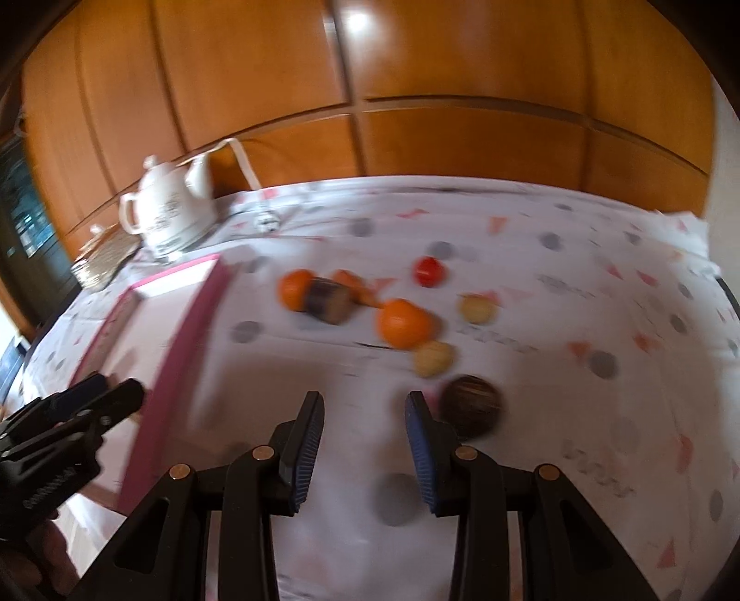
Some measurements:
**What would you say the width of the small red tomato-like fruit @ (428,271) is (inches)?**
1.2in

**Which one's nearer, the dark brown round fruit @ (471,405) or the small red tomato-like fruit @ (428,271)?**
The dark brown round fruit

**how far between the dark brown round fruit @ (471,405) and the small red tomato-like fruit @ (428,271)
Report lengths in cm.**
13.6cm

